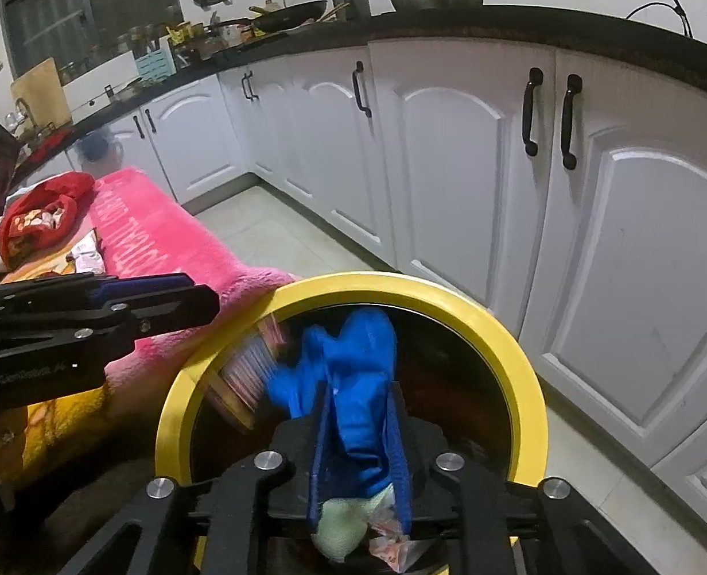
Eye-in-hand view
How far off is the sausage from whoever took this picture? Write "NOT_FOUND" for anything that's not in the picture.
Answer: NOT_FOUND
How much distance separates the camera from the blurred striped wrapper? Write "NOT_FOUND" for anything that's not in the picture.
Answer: Around 290mm.
